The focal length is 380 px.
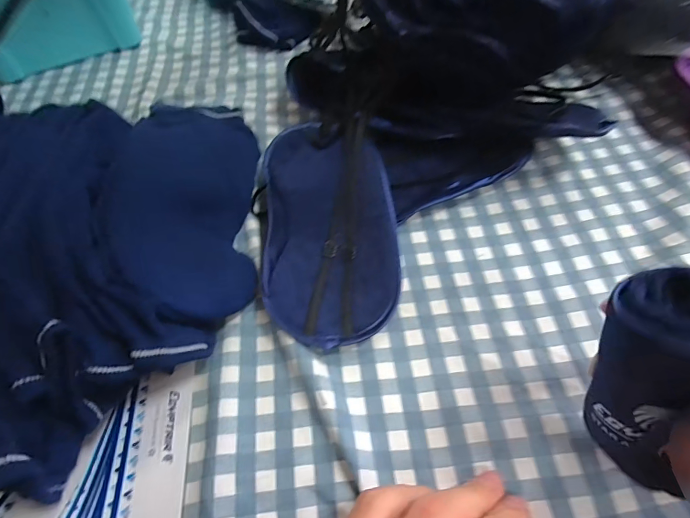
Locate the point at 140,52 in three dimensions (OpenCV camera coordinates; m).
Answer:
(-0.231, -0.233, 0.429)

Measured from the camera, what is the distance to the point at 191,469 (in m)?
0.197

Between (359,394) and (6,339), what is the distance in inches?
6.51

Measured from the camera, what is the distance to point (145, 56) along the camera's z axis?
0.423 metres

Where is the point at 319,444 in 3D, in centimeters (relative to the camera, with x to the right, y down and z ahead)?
(-1.3, 9.8, 20.1)

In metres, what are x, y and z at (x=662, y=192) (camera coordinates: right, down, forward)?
(0.228, -0.048, 0.273)

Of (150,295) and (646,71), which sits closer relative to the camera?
(150,295)

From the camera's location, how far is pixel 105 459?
0.653ft

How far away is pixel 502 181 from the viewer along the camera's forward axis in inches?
11.43

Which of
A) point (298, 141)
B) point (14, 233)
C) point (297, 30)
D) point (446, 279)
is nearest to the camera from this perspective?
point (14, 233)

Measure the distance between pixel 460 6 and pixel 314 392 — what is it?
0.949 feet

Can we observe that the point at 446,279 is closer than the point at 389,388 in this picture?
No

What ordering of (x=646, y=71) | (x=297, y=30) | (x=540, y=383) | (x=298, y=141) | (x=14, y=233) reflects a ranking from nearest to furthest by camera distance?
1. (x=14, y=233)
2. (x=540, y=383)
3. (x=298, y=141)
4. (x=646, y=71)
5. (x=297, y=30)

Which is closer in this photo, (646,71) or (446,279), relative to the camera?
(446,279)

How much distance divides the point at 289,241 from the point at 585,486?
0.692ft

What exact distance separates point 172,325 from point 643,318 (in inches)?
7.86

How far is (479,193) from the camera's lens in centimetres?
28.7

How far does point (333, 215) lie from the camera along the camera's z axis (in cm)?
27.3

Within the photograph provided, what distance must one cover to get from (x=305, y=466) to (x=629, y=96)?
15.50 inches

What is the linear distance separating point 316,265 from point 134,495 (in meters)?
0.157

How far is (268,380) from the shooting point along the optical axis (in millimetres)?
220

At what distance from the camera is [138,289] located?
196mm

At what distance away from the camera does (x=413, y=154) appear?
300 mm
